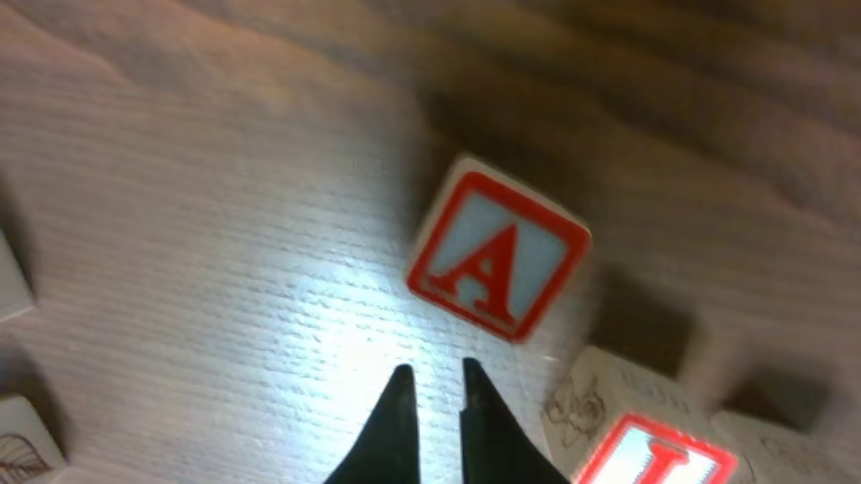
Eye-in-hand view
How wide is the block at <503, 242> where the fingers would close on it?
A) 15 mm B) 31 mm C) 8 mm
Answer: B
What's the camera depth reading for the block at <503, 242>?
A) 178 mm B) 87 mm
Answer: B
